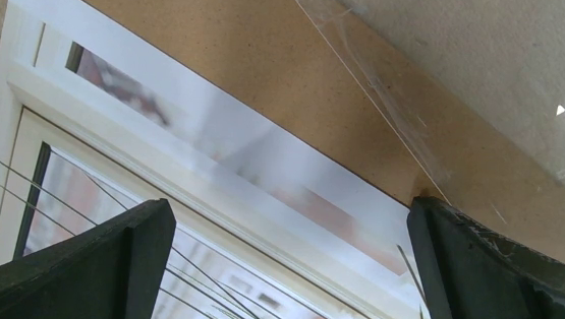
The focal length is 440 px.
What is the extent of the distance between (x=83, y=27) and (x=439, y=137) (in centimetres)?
12.9

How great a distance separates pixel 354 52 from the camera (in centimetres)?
13.3

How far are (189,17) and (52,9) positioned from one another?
5.4 cm

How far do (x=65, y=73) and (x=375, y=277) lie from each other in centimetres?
14.2

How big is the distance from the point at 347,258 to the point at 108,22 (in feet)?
0.402

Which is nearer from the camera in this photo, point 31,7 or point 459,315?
point 459,315

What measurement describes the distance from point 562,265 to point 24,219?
0.737ft

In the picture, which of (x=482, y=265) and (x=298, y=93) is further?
(x=298, y=93)

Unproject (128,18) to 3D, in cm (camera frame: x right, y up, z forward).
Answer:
(-5.2, 4.8, 15.0)

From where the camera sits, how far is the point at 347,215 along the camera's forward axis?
0.530 ft

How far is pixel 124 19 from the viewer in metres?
0.151

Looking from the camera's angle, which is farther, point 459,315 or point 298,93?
point 298,93

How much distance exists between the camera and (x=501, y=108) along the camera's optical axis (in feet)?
0.419

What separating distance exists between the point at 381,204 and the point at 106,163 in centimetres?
11.2

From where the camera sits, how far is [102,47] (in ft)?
0.521

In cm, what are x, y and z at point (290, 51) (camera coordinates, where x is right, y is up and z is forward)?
(0.3, 3.5, 13.8)

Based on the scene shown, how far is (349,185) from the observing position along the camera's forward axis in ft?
0.508

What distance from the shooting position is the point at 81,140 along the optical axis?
0.183 m

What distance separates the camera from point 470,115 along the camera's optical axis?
0.131m

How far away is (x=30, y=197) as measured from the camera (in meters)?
0.211

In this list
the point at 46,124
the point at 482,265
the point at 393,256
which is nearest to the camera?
the point at 482,265

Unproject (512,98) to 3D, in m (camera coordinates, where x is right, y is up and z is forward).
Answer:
(0.070, 0.019, 0.126)

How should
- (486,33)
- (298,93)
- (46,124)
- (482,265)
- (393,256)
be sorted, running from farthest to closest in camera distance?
(46,124) → (393,256) → (298,93) → (486,33) → (482,265)
